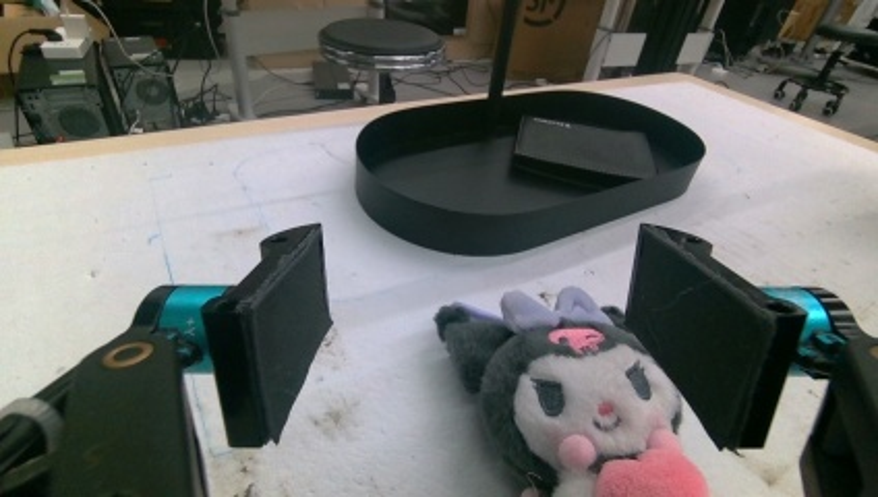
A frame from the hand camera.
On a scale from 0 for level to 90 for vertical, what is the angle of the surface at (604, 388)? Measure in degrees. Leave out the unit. 4
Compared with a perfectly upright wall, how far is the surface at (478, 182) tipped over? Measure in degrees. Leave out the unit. 89
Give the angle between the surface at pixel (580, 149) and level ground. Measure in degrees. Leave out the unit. 1
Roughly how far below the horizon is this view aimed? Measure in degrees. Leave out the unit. 38
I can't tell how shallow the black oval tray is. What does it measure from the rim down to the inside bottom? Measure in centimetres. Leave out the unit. 2.8
